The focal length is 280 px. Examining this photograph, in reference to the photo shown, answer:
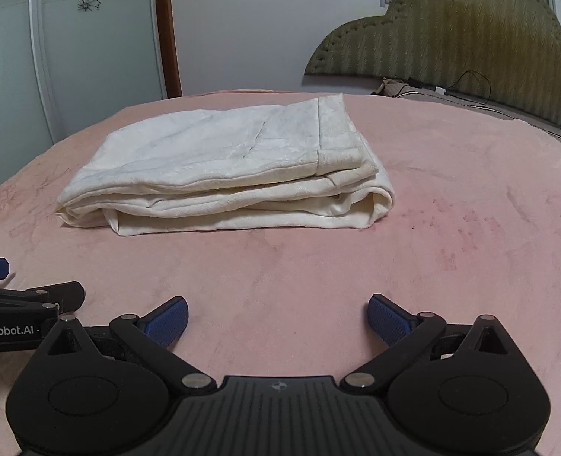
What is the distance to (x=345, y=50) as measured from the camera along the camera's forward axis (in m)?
1.078

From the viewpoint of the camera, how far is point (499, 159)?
0.983 ft

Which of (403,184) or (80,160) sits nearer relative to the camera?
(403,184)

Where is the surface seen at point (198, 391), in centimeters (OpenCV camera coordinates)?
(-1.8, 3.7, 5.4)

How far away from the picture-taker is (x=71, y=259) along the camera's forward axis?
17.6cm

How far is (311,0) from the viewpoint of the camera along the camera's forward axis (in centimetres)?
99.0

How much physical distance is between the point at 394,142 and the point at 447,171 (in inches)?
3.57

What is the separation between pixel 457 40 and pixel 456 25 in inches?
3.26

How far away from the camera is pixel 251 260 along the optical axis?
6.78 inches

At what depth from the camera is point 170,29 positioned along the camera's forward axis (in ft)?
3.745

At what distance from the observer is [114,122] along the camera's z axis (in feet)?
1.660

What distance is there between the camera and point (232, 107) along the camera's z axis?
1.607 ft

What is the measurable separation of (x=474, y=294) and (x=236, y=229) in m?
0.166

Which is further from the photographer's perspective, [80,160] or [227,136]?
[80,160]

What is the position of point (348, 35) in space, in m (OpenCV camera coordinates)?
(0.309, -0.885, 1.033)

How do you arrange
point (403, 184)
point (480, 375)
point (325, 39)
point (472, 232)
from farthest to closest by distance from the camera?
point (325, 39)
point (403, 184)
point (472, 232)
point (480, 375)

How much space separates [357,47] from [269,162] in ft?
4.013

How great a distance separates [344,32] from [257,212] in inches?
49.33

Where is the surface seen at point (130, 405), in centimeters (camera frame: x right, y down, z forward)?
(-3.1, 3.6, 4.3)

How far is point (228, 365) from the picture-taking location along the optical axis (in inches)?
4.59

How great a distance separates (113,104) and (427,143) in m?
1.212

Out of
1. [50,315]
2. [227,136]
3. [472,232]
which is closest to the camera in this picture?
[50,315]
